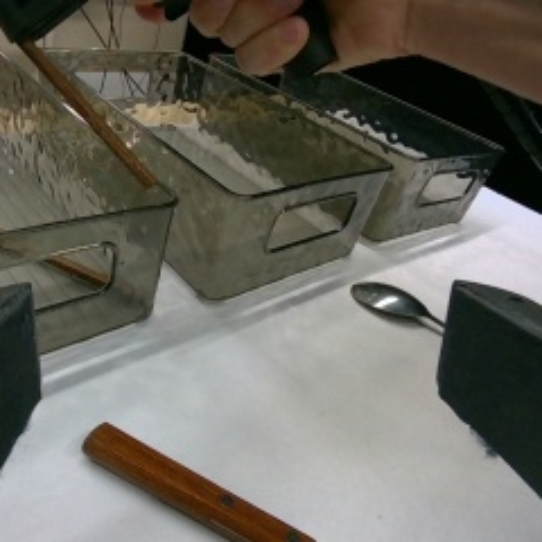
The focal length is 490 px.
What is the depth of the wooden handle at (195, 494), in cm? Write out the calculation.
Physical size ≈ 1.4 cm
Edges: (185, 512), (204, 479)
Size in pixels = √((204 − 185)² + (512 − 479)²) = 38 px
Distance = focal length × physical size / size in pixels = 490 × 1.4 / 38 = 18.1 cm
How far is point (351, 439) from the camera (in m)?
0.239
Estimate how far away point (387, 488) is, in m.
0.221
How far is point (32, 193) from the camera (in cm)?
36.2
